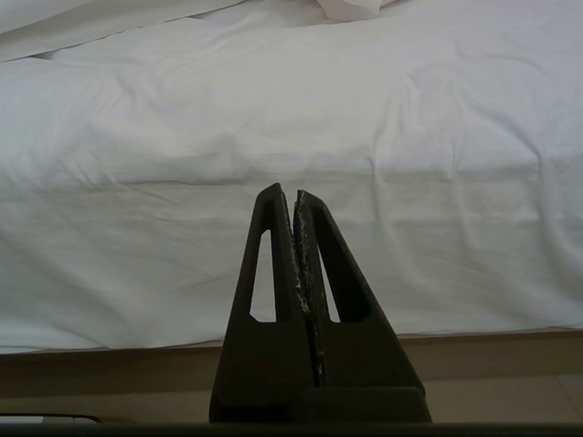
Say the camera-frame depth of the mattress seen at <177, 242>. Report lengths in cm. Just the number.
37.2
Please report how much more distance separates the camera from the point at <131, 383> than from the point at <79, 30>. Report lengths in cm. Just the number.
29.0
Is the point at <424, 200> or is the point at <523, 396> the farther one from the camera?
point at <523, 396>
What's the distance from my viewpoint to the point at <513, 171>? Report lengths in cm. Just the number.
36.2
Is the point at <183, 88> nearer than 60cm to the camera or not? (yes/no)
Yes.
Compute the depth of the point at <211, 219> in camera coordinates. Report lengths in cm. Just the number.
36.0
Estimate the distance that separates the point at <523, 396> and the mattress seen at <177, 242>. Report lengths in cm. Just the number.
72.4
